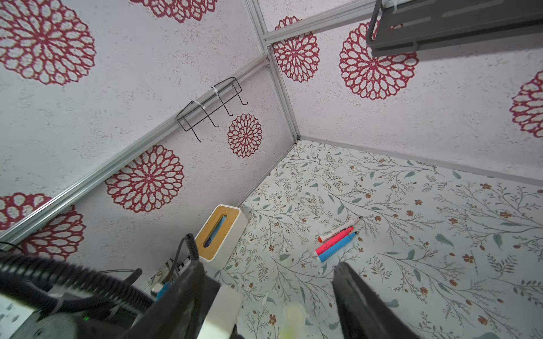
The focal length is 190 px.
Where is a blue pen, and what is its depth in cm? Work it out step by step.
Location: (346, 240)
Edge pixels: (319, 260), (357, 232)
Size in pixels = √((357 − 319)² + (260 − 232)²) = 47 px
Physical size ≈ 12.0 cm
Distance from the camera = focal length × physical size ÷ size in pixels = 190 × 12.0 ÷ 47 = 48.5 cm
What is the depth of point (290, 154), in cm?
85.5
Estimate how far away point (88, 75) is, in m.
0.455
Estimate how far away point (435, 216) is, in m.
0.455
